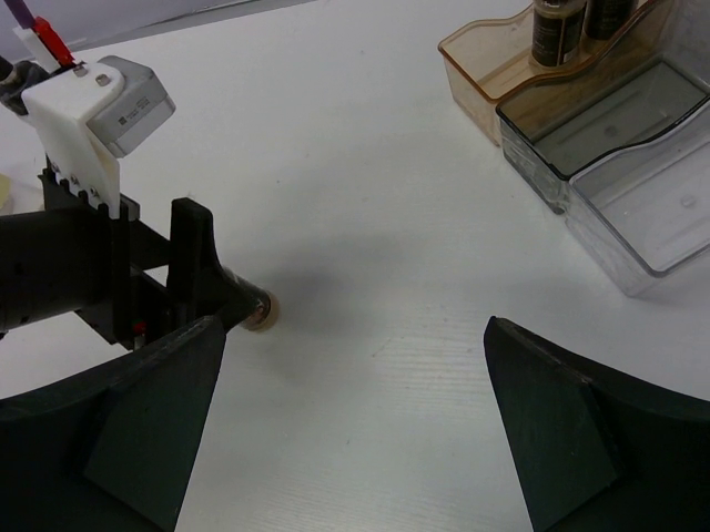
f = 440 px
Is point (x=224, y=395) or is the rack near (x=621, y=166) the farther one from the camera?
point (x=224, y=395)
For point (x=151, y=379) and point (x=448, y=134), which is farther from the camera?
point (x=448, y=134)
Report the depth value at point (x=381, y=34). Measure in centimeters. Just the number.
45.9
